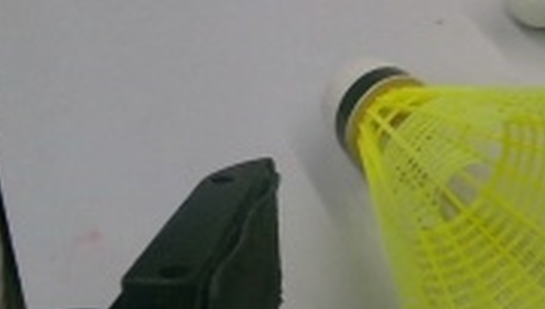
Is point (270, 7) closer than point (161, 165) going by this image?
No

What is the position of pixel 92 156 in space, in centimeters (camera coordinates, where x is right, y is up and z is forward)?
(-5.0, -0.1, 20.2)

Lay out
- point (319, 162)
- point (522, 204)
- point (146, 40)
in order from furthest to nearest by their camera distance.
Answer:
point (146, 40) → point (319, 162) → point (522, 204)

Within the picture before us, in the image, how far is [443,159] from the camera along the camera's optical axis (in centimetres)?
16.4

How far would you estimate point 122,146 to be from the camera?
202 millimetres

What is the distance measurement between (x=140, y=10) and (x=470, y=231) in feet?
0.458

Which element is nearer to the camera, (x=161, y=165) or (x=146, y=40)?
(x=161, y=165)

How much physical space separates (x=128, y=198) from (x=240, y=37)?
0.217ft

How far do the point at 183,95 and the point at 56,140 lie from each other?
3.8cm

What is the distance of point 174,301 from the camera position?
7.1cm

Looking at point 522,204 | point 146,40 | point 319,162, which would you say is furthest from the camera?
point 146,40

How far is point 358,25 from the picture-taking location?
0.711 ft

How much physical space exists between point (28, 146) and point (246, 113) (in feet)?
0.208

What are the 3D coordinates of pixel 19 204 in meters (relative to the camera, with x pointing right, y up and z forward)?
(-0.067, -0.014, 0.196)

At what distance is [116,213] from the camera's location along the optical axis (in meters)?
0.188

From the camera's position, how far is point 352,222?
0.172 meters

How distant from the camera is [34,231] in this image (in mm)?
189

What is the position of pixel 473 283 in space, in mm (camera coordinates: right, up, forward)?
(49, -31, 154)

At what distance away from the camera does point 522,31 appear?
20.3 cm

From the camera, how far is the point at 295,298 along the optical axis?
0.162m

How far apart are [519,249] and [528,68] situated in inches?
2.58

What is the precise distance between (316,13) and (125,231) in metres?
0.095
